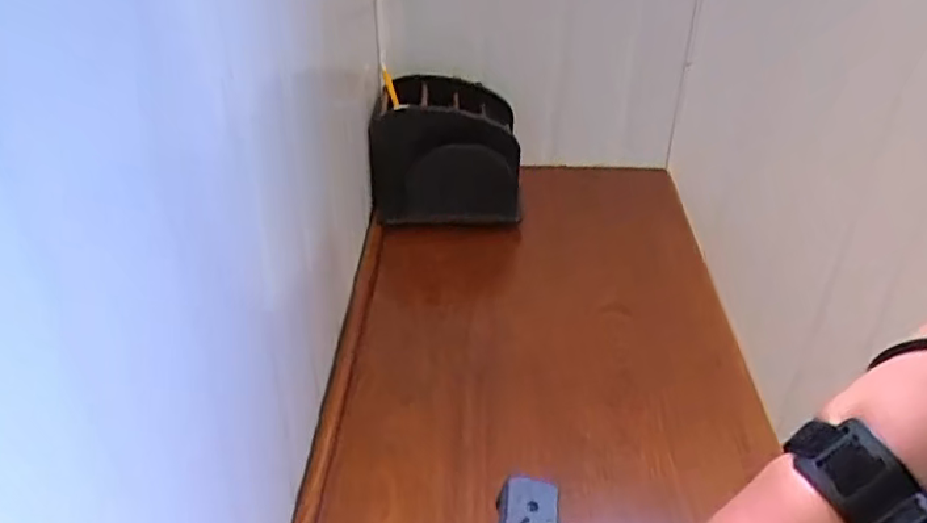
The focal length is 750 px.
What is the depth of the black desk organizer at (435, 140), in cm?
91.3
